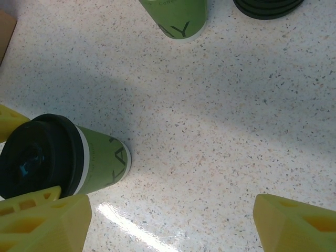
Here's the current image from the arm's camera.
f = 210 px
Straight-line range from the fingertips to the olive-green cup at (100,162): 127 millimetres.
